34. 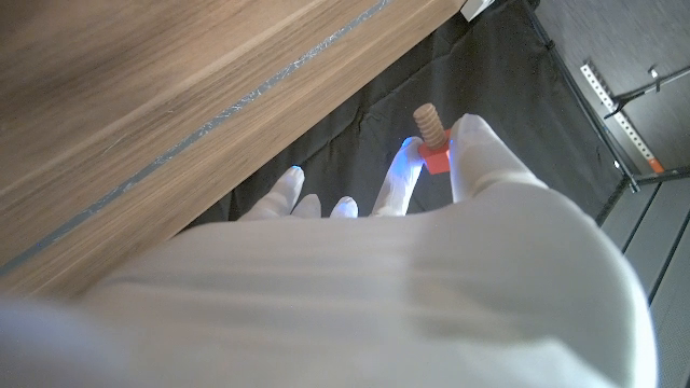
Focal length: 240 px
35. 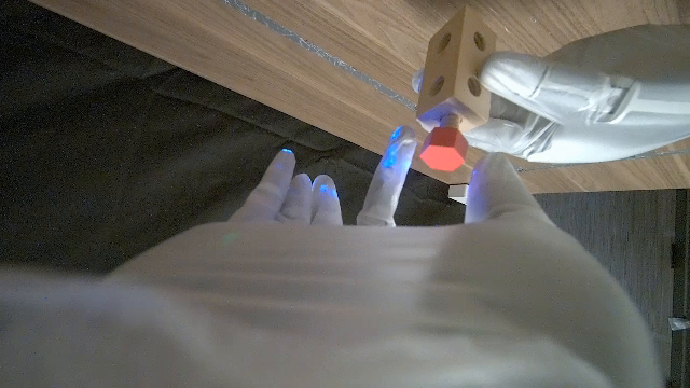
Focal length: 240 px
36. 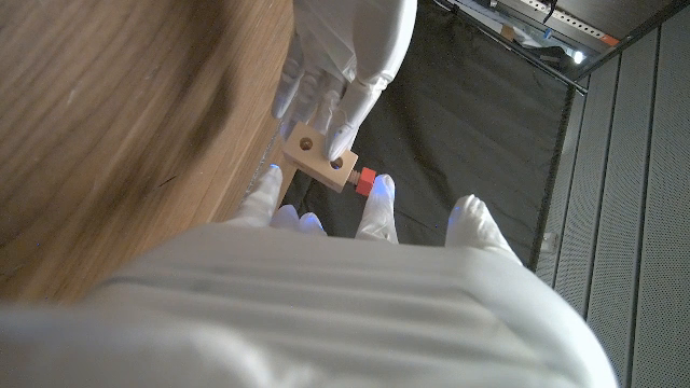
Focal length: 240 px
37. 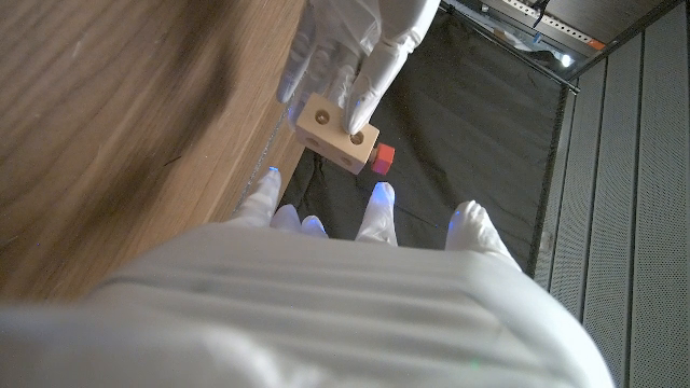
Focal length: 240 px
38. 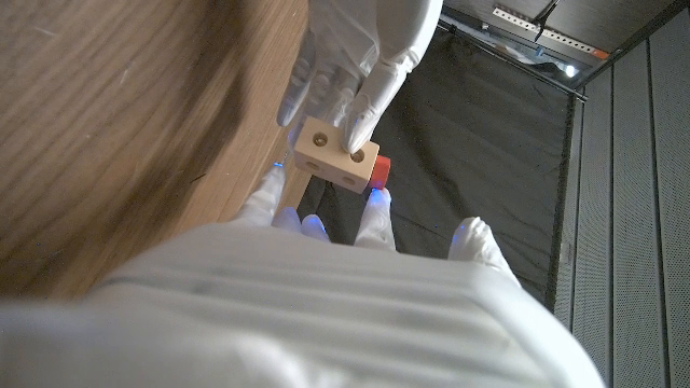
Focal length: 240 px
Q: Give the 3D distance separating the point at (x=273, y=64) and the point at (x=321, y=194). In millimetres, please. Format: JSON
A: {"value_mm": 443}
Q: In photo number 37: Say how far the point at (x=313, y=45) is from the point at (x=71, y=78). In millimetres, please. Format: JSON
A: {"value_mm": 171}
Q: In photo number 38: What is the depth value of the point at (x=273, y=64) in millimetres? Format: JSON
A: {"value_mm": 302}
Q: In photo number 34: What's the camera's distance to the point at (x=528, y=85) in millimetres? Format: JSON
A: {"value_mm": 814}
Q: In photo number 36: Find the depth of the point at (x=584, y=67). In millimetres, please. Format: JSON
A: {"value_mm": 1783}
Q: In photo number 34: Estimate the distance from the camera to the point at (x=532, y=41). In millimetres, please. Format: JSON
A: {"value_mm": 849}
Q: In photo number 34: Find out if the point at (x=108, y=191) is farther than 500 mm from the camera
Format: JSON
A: {"value": false}
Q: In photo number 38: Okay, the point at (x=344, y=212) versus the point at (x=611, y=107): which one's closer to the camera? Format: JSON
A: {"value": "point at (x=344, y=212)"}
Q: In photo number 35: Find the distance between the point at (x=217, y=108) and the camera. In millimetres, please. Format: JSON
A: {"value_mm": 527}
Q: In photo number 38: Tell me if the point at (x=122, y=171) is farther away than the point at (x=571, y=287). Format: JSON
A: {"value": false}
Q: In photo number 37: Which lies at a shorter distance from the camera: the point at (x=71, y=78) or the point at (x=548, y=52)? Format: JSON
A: {"value": "point at (x=71, y=78)"}
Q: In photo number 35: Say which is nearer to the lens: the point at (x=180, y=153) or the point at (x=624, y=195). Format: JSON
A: {"value": "point at (x=180, y=153)"}
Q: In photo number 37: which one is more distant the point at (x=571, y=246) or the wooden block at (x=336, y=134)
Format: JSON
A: {"value": "point at (x=571, y=246)"}
